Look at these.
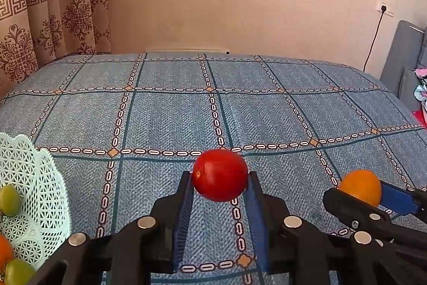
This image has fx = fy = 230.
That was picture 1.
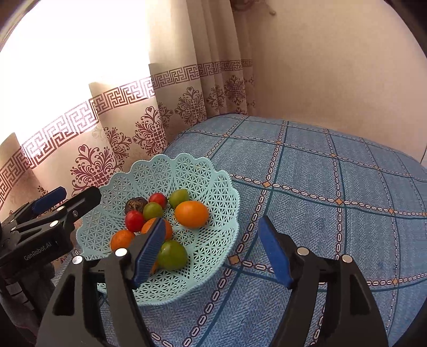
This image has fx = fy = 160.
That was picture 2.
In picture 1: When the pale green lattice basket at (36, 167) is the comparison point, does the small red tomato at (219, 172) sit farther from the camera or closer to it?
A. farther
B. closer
B
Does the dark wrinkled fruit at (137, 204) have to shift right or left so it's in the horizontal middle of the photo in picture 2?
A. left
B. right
B
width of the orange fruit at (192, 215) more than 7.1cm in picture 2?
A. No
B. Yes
A
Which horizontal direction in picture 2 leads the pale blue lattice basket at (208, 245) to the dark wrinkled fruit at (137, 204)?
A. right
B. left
B
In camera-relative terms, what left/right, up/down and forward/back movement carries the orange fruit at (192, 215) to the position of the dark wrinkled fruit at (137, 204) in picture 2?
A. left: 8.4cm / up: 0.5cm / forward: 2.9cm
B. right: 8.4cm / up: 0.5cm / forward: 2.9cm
A
